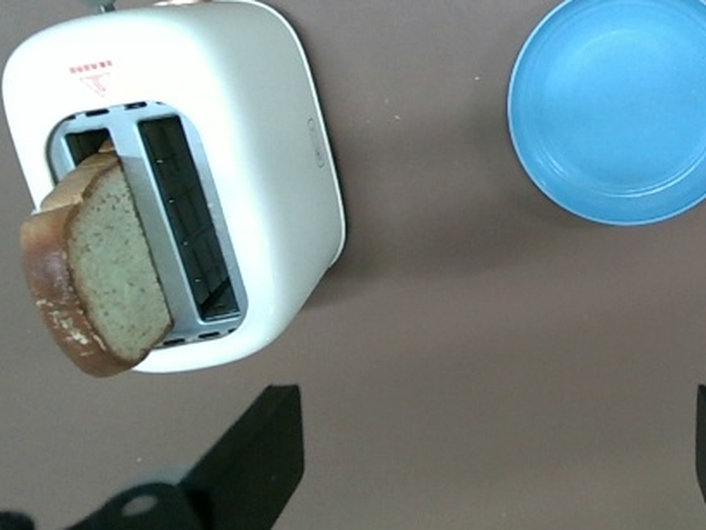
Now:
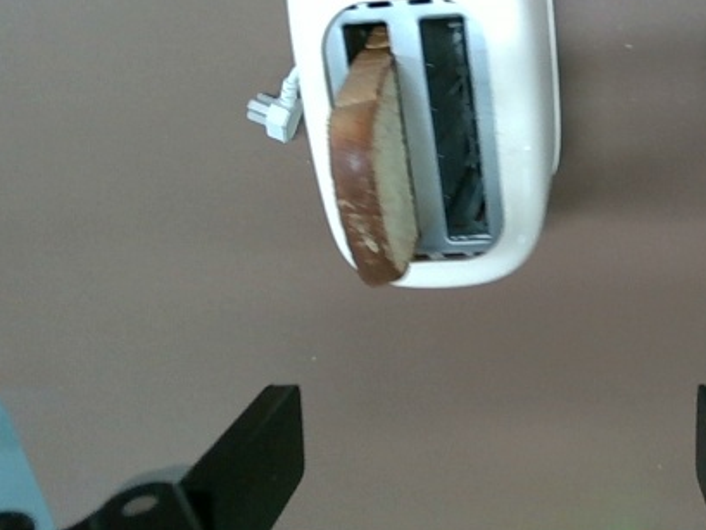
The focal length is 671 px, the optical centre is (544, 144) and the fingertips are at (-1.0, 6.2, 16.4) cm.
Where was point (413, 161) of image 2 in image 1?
[155, 252]
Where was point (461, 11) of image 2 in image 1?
[175, 111]
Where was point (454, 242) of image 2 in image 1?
[207, 323]
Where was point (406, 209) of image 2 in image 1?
[146, 298]
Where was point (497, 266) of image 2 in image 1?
[249, 341]
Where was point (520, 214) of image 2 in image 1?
[265, 289]
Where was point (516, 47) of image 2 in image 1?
[232, 137]
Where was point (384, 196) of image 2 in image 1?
[96, 290]
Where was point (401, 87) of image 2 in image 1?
[131, 184]
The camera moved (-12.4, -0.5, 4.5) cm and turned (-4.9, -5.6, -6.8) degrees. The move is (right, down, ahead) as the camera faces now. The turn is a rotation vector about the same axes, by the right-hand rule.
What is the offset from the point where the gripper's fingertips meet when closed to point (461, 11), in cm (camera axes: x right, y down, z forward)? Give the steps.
In image 1: (175, 111)
Lens distortion: small
Corrected for the turn = (175, 111) rotated by (4.9, 5.6, 6.8) degrees = (262, 18)
Shift in x = 262 − 461 = -199 px
Pixels from centre = 262 − 544 = -282 px
Depth = (focal length × move right − pixels from centre × move ahead) ÷ shift = (671 × (-12.4) − (-282) × 4.5) ÷ (-199) = (-8320.4 − (-1269)) ÷ (-199) = -7051.4 ÷ (-199) = 35.4 cm
Right of the camera = (x − centre x) × depth ÷ focal length = (461 − 544) × 35.4 ÷ 671 = -4.4 cm
Down from the camera = (y − centre y) × depth ÷ focal length = (11 − 144) × 35.4 ÷ 671 = -7.0 cm
From the fingertips = (right, down, depth) − fingertips = (-4.4, -7.0, 35.4) − (-1.0, 6.2, 16.4) = (-3.4, -13.2, 19.0) cm
Is that point where the fingertips would close? no
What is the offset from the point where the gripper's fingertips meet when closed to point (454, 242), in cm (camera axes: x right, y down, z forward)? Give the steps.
In image 1: (207, 323)
Lens distortion: small
Corrected for the turn = (207, 323) rotated by (4.9, 5.6, 6.8) degrees = (276, 222)
Shift in x = 276 − 454 = -178 px
Pixels from centre = 276 − 544 = -268 px
Depth = (focal length × move right − pixels from centre × move ahead) ÷ shift = (671 × (-12.4) − (-268) × 4.5) ÷ (-178) = (-8320.4 − (-1206)) ÷ (-178) = -7114.4 ÷ (-178) = 40.0 cm
Right of the camera = (x − centre x) × depth ÷ focal length = (454 − 544) × 40.0 ÷ 671 = -5.4 cm
Down from the camera = (y − centre y) × depth ÷ focal length = (242 − 144) × 40.0 ÷ 671 = 5.8 cm
From the fingertips = (right, down, depth) − fingertips = (-5.4, 5.8, 40.0) − (-1.0, 6.2, 16.4) = (-4.4, -0.4, 23.6) cm
Is that point where the fingertips would close? no
